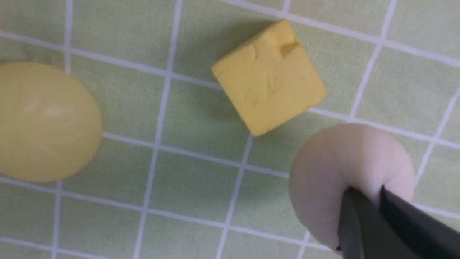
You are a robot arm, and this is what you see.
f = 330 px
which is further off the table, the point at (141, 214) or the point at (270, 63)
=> The point at (270, 63)
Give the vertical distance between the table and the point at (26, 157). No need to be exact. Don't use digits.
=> Four centimetres
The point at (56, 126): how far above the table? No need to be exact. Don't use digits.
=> Three centimetres
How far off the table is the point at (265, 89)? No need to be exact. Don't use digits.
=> Four centimetres
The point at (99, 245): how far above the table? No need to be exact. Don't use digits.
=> Zero centimetres
